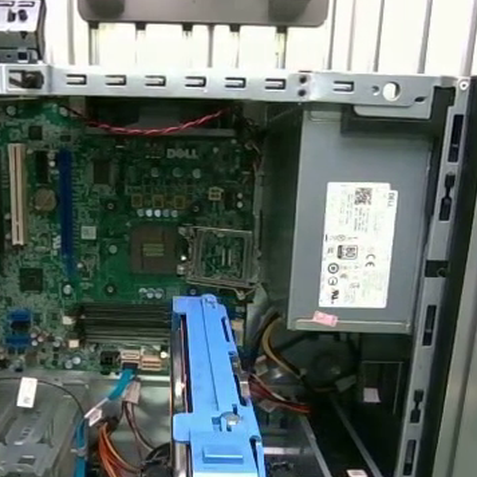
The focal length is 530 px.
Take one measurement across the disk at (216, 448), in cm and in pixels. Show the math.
Real span ≈ 2.5 cm
Endpoints: (172, 451), (262, 445)
Apparent span = √((262 - 172)² + (451 - 445)²) = 90 px
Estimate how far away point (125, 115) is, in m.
0.312
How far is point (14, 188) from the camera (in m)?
0.449
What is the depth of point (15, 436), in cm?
41.7
